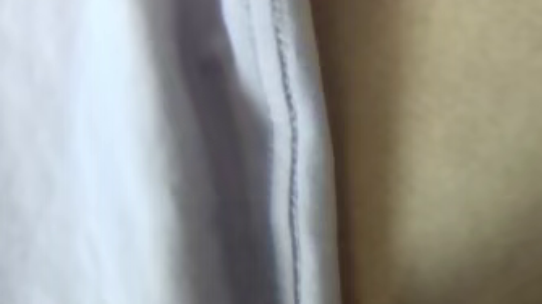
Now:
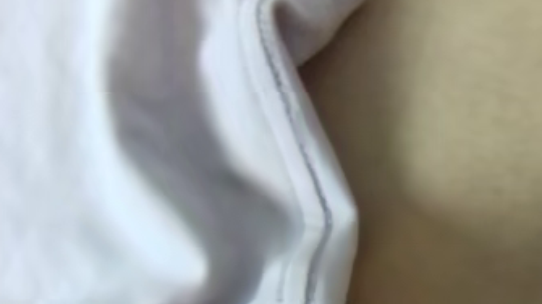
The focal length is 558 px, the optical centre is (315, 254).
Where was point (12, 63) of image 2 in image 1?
out of view
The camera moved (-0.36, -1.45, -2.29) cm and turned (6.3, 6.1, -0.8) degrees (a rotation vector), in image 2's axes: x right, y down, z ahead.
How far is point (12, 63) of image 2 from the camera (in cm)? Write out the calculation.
In image 1: out of view, so can't triangulate
Depth by eye ≈ 16.4 cm
